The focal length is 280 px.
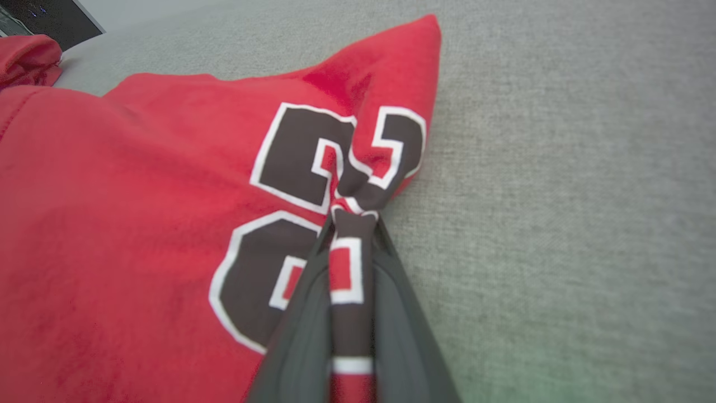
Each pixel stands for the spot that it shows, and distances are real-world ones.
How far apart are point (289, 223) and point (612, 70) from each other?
14.4 cm

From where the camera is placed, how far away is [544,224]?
0.275ft

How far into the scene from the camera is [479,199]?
0.092 m

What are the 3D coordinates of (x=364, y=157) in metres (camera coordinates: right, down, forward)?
(0.003, -0.013, 0.088)

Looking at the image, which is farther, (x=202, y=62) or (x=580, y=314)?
(x=202, y=62)

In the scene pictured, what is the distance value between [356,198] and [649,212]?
8.9 centimetres

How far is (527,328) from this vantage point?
72 millimetres

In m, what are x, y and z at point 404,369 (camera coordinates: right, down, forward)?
(0.009, 0.034, 0.053)

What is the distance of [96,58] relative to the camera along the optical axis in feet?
0.898

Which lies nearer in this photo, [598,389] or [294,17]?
[598,389]

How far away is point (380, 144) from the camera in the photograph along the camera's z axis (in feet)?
0.286

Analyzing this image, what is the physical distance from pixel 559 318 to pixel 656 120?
0.276 feet

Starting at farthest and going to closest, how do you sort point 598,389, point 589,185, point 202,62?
1. point 202,62
2. point 589,185
3. point 598,389

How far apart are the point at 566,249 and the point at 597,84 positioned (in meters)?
0.076

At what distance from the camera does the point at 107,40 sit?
1.027ft

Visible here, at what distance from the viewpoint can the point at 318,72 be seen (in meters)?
0.120

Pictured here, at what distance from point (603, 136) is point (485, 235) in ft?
0.192

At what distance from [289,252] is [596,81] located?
0.137 m

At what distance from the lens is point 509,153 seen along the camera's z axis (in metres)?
0.099

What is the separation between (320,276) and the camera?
0.235 feet

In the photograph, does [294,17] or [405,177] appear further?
[294,17]

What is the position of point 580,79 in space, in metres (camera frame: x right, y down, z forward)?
(0.093, -0.049, 0.110)

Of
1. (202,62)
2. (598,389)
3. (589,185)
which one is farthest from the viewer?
(202,62)
